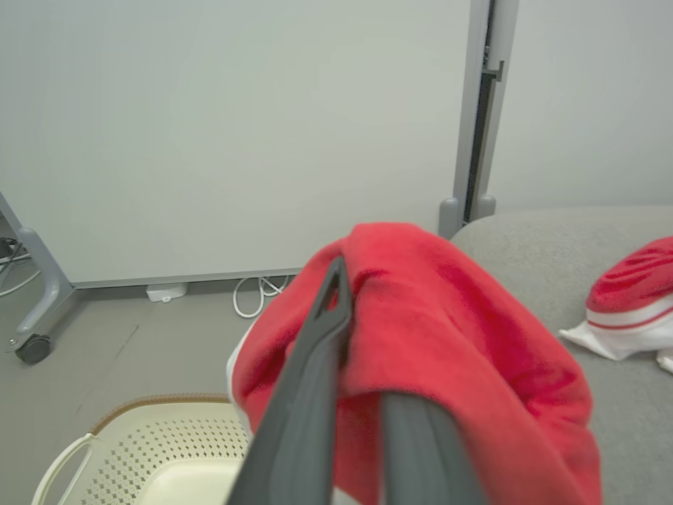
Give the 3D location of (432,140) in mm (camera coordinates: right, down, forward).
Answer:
(186, -219, 655)

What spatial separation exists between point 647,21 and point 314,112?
0.587m

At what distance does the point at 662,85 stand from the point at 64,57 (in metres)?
1.065

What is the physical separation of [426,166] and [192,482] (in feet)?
2.260

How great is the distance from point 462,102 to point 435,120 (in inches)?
2.22

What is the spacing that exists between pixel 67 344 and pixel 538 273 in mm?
989

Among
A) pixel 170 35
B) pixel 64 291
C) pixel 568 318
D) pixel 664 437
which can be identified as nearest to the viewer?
pixel 664 437

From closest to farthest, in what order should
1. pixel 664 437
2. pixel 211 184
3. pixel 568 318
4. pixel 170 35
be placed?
pixel 664 437
pixel 568 318
pixel 170 35
pixel 211 184

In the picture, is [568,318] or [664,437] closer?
[664,437]

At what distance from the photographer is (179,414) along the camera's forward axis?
1.678 feet

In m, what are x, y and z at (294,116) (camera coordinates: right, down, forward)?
(-0.078, -0.252, 0.639)

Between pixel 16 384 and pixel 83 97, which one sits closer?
pixel 83 97

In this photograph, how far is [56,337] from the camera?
85.0cm

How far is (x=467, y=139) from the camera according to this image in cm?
65.2

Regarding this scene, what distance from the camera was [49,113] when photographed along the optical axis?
650mm

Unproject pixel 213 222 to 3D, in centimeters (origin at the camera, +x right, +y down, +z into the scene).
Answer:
(-27.3, -6.6, 77.8)

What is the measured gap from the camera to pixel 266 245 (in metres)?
0.810

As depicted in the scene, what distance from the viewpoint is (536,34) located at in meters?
0.536

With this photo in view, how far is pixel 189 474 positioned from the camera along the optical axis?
0.549 meters

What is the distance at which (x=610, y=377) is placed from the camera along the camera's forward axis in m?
0.231

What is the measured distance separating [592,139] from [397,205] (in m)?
0.408

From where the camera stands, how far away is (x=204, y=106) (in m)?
0.635
